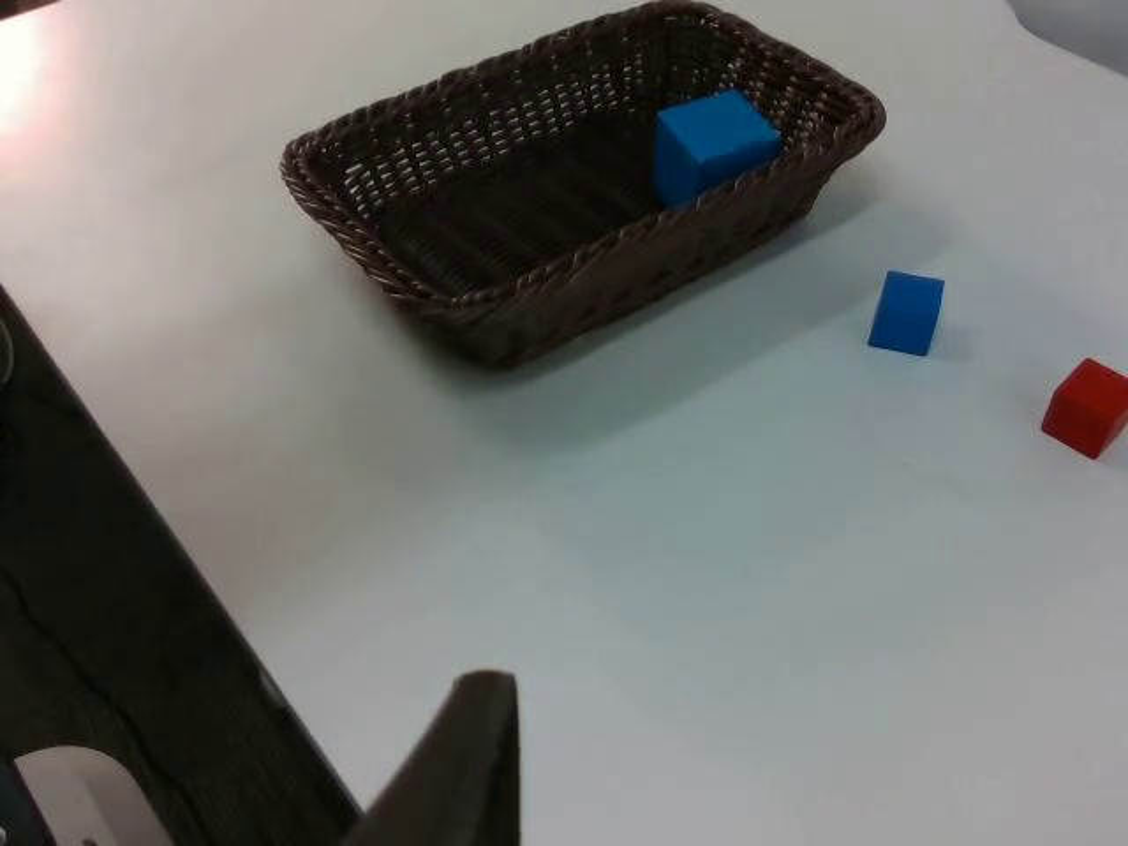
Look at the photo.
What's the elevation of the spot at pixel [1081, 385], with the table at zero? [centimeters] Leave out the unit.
3
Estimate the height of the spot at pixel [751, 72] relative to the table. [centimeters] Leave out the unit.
5
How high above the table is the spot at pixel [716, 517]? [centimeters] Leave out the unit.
0
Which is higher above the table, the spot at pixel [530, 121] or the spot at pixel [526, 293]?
spot at pixel [526, 293]
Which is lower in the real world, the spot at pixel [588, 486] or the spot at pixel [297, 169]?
spot at pixel [588, 486]
